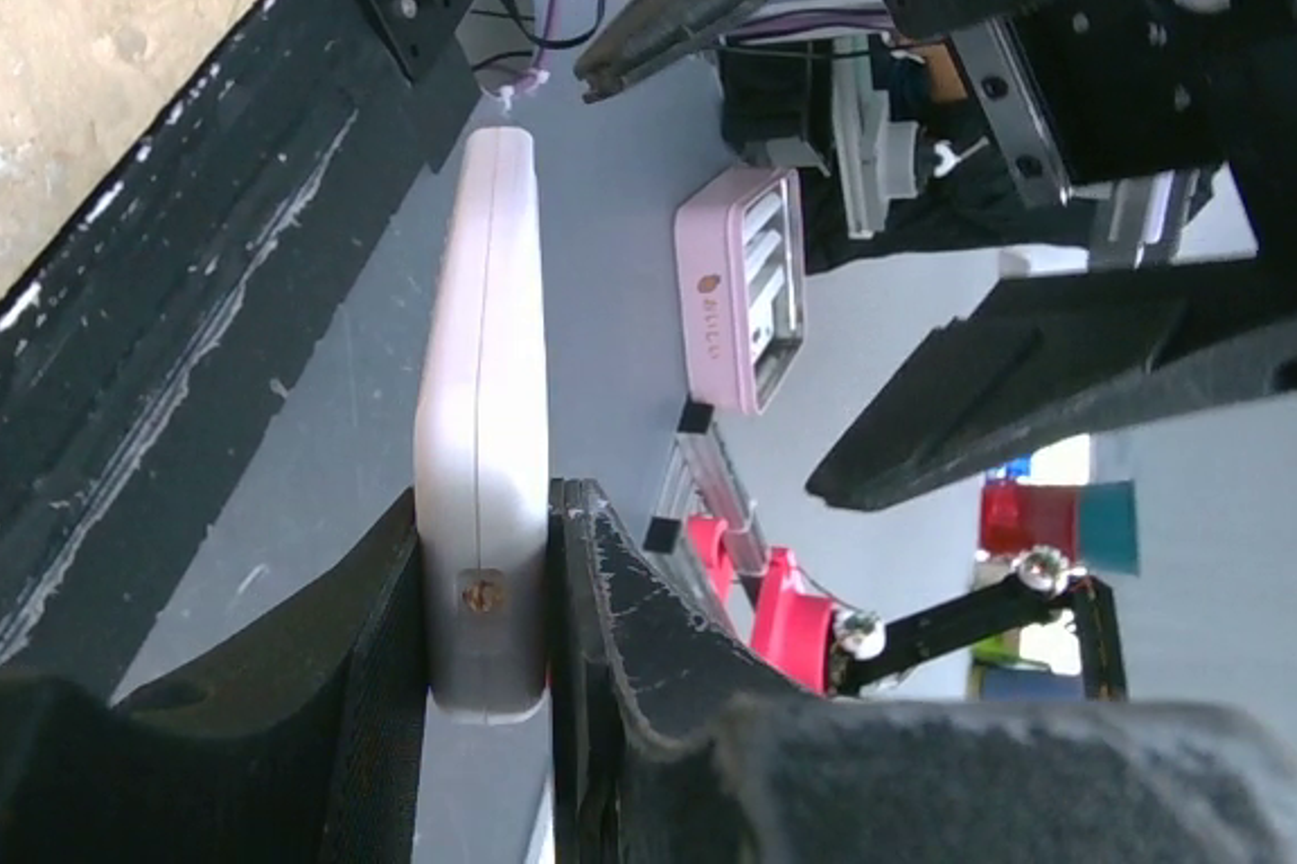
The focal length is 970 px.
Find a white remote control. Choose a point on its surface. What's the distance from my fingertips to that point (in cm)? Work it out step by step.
Where the fingertips would meet: at (506, 490), depth ≈ 14.8 cm
White remote control: at (481, 456), depth ≈ 11.4 cm
Ahead = object depth − fingertip depth = 11.4 − 14.8 = -3.4 cm
Right of the fingertips ≈ -0.1 cm
Down from the fingertips ≈ -0.9 cm
Total distance = √(ahead² + right² + down²) = √((-3.4)² + (-0.1)² + (-0.9)²) = 3.5 cm
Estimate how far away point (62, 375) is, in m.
0.304
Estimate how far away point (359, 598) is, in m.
0.095
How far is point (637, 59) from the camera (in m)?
0.149
